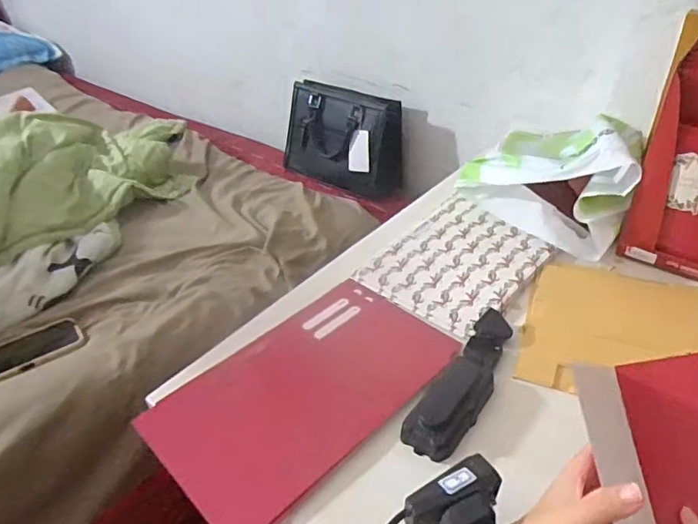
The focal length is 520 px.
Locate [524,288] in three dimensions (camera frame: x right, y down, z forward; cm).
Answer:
(21.5, 3.2, 61.5)

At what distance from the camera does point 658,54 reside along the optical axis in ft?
2.379

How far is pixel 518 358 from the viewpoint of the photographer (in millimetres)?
532

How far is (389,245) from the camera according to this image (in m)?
0.701

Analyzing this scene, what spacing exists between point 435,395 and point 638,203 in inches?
14.20

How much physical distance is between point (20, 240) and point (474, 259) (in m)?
0.717

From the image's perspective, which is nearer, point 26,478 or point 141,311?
point 26,478

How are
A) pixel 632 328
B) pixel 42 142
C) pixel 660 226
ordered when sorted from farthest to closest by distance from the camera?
pixel 42 142
pixel 660 226
pixel 632 328

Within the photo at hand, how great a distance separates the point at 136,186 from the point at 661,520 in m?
0.977

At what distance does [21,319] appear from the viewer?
80.0cm

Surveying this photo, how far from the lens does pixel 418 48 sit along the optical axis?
1.030 metres

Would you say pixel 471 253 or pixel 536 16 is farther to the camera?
pixel 536 16

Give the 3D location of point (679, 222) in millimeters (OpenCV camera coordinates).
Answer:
(399, -48, 591)

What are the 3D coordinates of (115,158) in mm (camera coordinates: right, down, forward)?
(-476, -214, 1118)

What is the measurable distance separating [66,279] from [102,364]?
8.88 inches

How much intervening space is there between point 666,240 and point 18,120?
120.3 cm

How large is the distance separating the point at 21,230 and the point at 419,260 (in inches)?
25.42

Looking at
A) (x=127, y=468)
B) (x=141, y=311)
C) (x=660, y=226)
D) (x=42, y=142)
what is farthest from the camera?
(x=42, y=142)

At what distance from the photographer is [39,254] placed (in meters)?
0.867

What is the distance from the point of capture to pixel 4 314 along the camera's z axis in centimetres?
79.5

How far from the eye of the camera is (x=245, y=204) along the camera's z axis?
101.2cm

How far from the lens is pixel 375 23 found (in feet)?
3.451

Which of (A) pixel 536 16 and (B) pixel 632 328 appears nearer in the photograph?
(B) pixel 632 328
